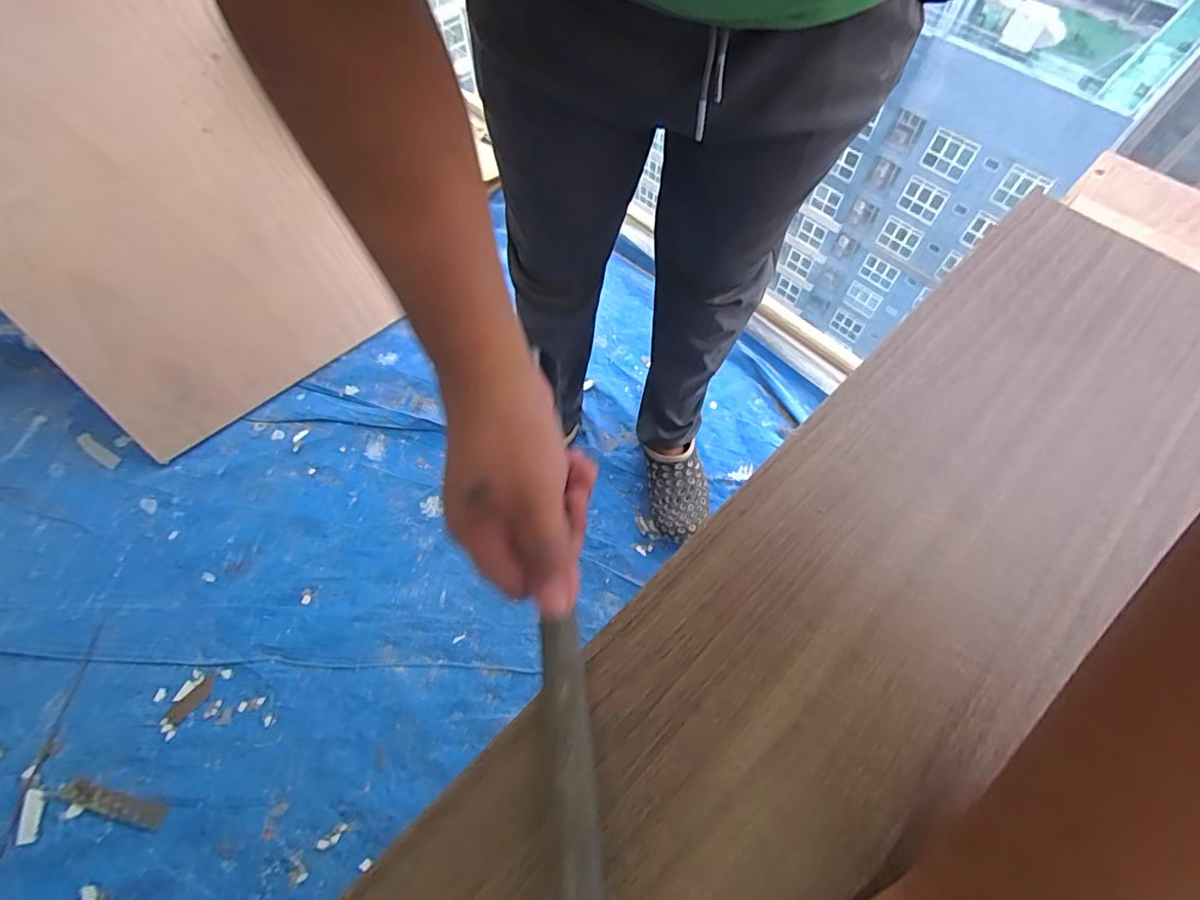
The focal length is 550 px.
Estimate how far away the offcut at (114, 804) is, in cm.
78.1
